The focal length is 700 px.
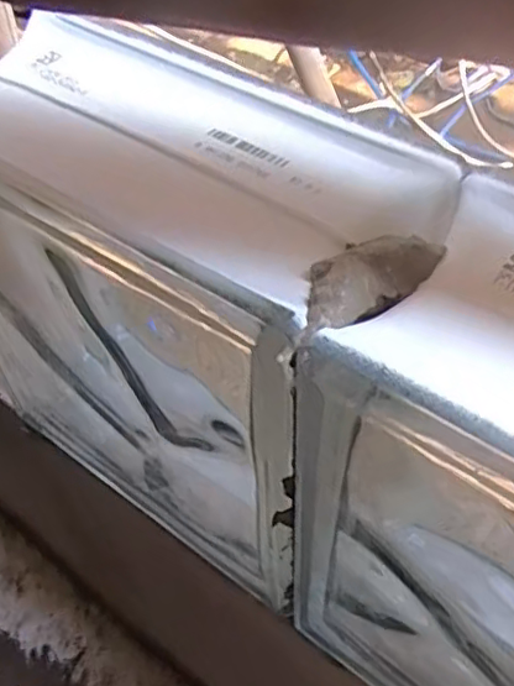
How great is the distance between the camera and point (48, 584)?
0.80 m

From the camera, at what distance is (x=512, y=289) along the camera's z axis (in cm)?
18.6

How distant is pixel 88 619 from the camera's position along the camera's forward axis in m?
0.76

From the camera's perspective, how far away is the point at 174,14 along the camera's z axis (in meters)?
0.17

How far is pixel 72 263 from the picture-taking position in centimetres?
21.9

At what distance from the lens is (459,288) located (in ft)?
0.62

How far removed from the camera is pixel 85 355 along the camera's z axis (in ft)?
0.89

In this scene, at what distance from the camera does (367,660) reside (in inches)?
10.99

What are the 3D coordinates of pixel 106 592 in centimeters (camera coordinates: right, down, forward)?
(-15.5, 25.9, 70.4)

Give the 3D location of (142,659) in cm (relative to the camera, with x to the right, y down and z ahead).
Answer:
(-12.4, 34.4, 73.3)

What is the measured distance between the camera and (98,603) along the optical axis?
76.0 centimetres

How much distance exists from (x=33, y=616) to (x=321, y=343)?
725 mm

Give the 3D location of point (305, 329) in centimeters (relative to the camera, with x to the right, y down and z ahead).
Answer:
(1.2, -0.2, 17.2)
